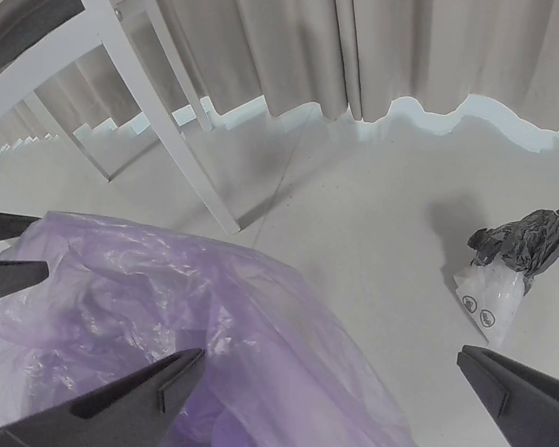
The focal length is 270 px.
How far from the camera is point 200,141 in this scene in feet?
2.352

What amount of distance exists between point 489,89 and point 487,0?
0.686 feet

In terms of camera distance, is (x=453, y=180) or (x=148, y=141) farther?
(x=148, y=141)

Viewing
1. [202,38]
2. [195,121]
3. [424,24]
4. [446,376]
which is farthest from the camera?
[195,121]

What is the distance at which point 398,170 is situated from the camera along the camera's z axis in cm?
48.4

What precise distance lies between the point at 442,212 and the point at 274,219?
0.973ft

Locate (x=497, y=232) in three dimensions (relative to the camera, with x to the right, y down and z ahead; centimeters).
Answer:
(25.5, 1.2, 25.8)

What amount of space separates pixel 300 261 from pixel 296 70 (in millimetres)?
431

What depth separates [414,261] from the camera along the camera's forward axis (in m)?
0.375

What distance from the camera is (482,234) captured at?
28.7cm

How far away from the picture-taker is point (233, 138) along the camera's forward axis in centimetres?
68.3

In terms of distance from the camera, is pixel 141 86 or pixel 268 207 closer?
pixel 141 86

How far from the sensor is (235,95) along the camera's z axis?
69.4 centimetres

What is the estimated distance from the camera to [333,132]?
59.6 centimetres

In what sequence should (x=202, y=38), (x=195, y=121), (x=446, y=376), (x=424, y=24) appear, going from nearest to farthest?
(x=446, y=376), (x=424, y=24), (x=202, y=38), (x=195, y=121)

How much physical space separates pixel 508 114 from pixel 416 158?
286 millimetres

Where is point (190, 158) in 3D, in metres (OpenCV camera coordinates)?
(-0.123, -0.087, 0.365)

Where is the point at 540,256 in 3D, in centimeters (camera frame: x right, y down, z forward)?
(27.2, 3.8, 20.5)

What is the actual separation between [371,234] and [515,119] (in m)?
0.482

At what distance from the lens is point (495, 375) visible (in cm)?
5.9

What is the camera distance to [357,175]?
503 millimetres

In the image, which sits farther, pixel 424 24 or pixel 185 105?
pixel 185 105

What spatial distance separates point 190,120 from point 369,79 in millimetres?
566
